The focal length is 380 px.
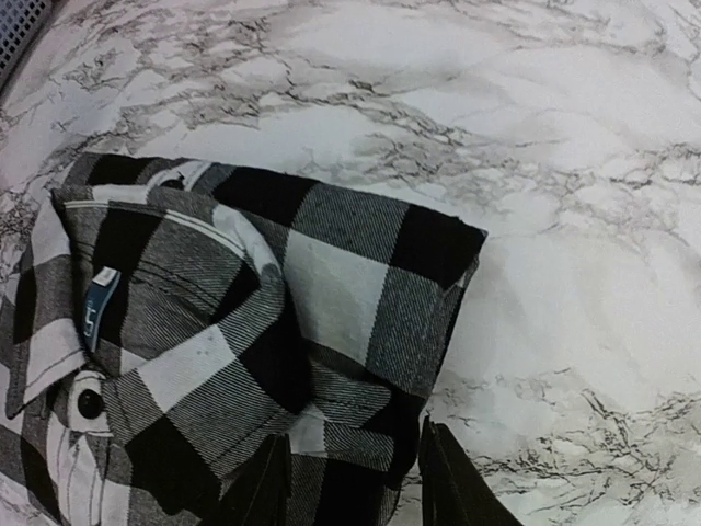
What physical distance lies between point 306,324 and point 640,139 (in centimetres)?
20.7

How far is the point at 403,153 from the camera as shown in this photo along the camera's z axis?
0.590 ft

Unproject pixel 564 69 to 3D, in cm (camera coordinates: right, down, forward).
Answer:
(13.2, -11.2, 17.6)

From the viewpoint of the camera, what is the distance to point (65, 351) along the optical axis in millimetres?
125

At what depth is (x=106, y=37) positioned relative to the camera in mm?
247

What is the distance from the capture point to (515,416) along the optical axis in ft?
0.48

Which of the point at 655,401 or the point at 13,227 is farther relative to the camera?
the point at 13,227

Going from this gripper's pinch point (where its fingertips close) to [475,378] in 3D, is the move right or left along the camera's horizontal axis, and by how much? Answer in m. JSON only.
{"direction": "right", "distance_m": 0.058}

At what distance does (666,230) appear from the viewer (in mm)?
149

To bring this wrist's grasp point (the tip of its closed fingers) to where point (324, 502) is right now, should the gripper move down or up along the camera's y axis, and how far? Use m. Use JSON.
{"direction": "down", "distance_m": 0.038}

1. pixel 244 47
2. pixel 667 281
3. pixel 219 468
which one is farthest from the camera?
pixel 244 47

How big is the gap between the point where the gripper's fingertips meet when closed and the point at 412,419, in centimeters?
4.0

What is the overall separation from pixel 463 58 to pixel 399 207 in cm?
11.4

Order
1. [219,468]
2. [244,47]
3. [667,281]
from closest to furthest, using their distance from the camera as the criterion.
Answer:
[219,468], [667,281], [244,47]

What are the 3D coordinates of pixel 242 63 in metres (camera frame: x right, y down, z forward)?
(-0.062, -0.124, 0.209)

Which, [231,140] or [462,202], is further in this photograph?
[231,140]

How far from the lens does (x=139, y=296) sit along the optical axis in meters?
0.13

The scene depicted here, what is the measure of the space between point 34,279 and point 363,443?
17.1 cm

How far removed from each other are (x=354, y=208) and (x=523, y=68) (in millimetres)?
138

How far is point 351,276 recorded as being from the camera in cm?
13.7

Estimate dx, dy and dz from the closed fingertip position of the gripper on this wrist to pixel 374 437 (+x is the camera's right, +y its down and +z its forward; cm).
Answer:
(1.0, 1.0, 2.8)

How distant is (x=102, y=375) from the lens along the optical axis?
0.13 meters

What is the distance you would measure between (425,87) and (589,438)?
0.20 m

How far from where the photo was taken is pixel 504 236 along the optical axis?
0.538 ft

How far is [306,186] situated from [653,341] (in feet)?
0.61

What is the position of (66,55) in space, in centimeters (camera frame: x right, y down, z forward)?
(-26.3, -19.5, 25.6)
